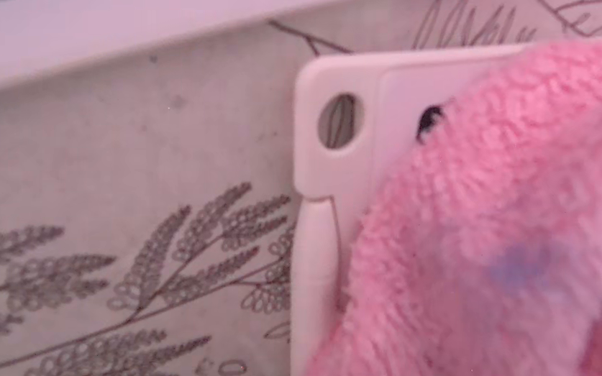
As far as I can tell, point 364,87 is 6.3 cm from the camera.
The distance from the camera to point 515,41 is 7.3 cm.
The camera sees point 511,38 at a depth of 7.2 cm.
Between point 439,116 and point 194,195, the distance is 3.6 cm.
Relative to the camera, point 272,163 sits at a depth of 6.4 cm.
